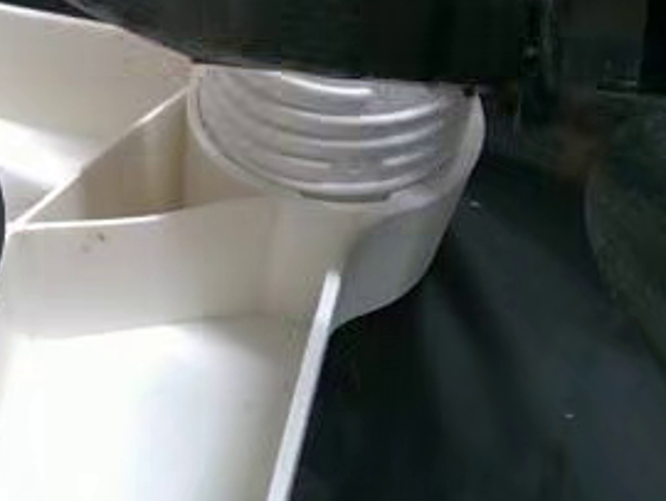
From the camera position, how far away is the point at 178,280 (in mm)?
175

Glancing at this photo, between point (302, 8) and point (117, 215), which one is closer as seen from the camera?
point (302, 8)

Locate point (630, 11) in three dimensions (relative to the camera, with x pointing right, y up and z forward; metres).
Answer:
(0.035, 0.028, 0.120)

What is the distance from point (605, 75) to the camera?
0.121 m

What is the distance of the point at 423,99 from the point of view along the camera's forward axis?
6.13 inches

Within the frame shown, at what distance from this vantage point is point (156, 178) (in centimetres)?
17.7

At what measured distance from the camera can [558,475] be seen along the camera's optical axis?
184 millimetres

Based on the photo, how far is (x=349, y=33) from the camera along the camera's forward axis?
0.367 ft

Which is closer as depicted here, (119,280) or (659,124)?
(659,124)

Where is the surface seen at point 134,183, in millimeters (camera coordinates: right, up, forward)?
(-35, 12, 175)

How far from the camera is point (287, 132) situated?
0.159 meters

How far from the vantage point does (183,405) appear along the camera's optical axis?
0.558 feet

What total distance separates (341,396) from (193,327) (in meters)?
0.031

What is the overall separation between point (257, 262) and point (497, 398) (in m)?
0.052

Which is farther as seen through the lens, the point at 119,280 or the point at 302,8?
the point at 119,280

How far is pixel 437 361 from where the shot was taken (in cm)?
19.6

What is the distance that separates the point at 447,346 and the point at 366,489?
34 mm

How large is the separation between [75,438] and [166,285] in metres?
0.030

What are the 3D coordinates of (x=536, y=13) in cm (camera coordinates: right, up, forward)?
(2.4, 2.8, 11.8)
